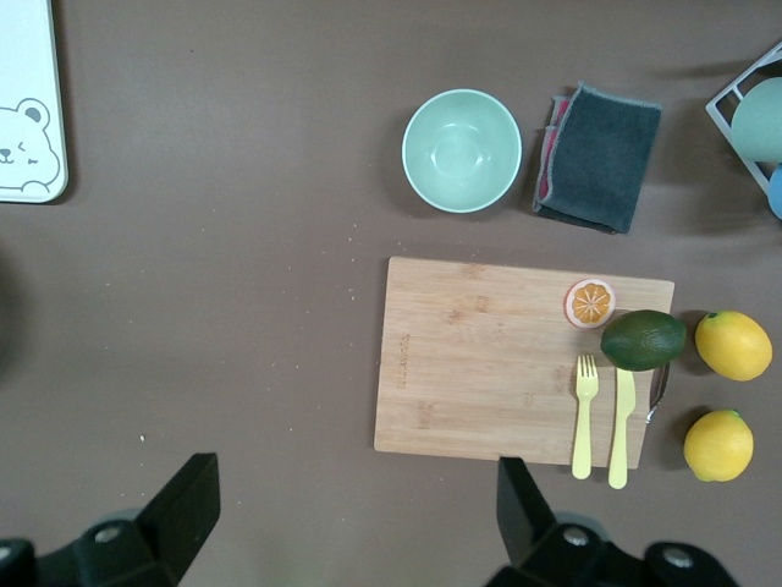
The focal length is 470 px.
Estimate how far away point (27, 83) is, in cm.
51.2
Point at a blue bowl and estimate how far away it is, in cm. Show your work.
Location: (462, 137)
Endpoints: (461, 89), (461, 212)
Size in pixels = 212 - 89 = 123 px
Real size ~ 12.1 cm
Depth = focal length * real size / size in pixels = 470 * 12.1 / 123 = 46.2 cm
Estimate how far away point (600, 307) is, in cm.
53.9
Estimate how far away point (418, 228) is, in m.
0.542
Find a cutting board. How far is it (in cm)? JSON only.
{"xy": [482, 347], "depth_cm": 55.2}
